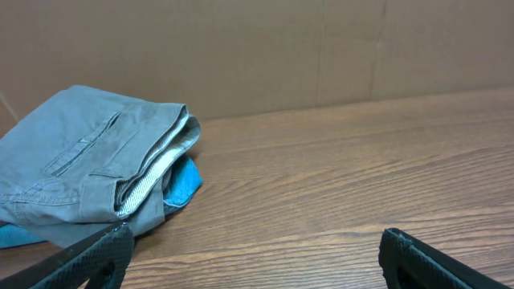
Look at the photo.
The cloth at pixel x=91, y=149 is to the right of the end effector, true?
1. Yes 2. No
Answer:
2
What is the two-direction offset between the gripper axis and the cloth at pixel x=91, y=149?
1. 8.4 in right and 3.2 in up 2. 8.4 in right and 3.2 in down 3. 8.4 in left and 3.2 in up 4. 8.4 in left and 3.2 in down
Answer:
4
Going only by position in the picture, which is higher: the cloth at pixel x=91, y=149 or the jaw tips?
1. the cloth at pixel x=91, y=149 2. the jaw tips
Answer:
1
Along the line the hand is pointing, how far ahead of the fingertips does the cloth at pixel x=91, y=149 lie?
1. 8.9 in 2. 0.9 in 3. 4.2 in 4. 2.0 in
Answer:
1
